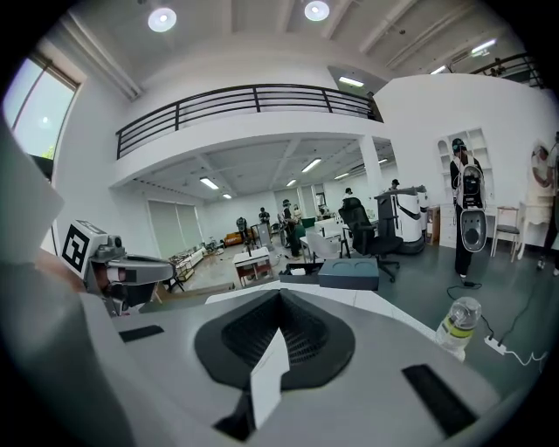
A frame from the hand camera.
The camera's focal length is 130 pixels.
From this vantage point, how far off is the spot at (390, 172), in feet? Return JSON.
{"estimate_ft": 13.8}
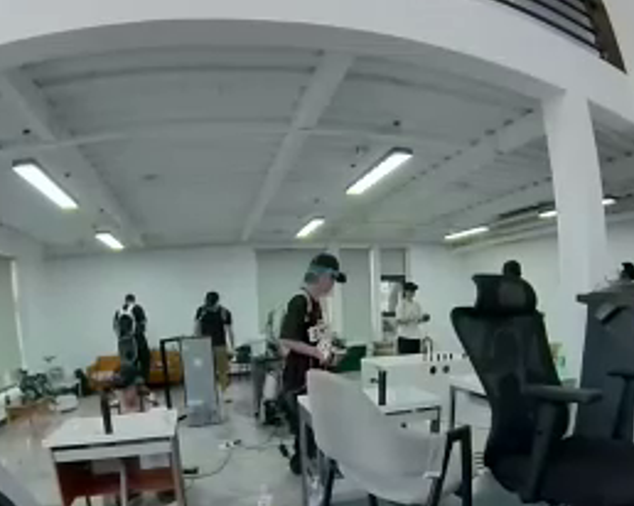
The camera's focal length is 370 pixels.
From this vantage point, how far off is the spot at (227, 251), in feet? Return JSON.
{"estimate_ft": 16.4}
